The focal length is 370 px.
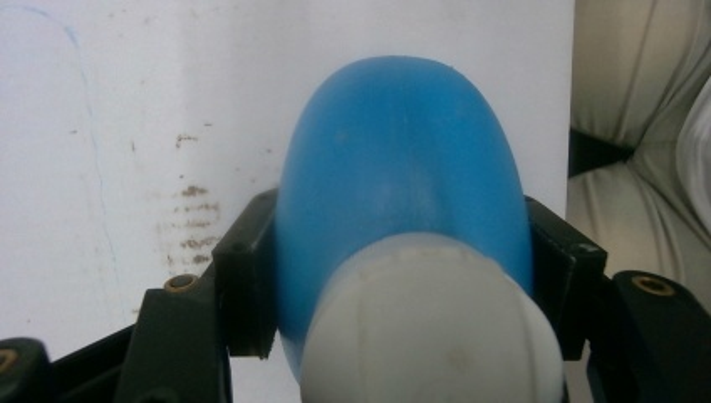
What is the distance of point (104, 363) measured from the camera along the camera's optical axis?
67 millimetres

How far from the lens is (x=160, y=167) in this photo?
233 millimetres

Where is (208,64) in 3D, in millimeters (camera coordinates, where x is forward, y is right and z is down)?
(222, -90, -84)

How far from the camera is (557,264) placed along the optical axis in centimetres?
7.9

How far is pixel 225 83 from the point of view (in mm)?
224

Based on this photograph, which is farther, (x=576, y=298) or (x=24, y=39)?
(x=24, y=39)

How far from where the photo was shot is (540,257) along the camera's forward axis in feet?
0.278

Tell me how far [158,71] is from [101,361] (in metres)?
0.206

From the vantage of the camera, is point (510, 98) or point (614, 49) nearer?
point (510, 98)

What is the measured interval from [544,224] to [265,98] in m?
0.183

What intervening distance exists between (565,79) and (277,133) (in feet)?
0.583

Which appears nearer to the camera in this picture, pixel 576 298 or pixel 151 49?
pixel 576 298

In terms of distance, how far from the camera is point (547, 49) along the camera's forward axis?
21.4cm

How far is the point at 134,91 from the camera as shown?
0.226 metres

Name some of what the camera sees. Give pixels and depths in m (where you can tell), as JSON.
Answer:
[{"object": "translucent blue plastic bottle", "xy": [403, 187]}, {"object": "white cap", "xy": [428, 328], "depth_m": 0.053}]

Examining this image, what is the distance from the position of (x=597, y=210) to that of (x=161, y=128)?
396 mm

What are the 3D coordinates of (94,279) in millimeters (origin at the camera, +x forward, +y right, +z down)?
(247, -179, 53)

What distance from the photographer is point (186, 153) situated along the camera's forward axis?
0.759 ft
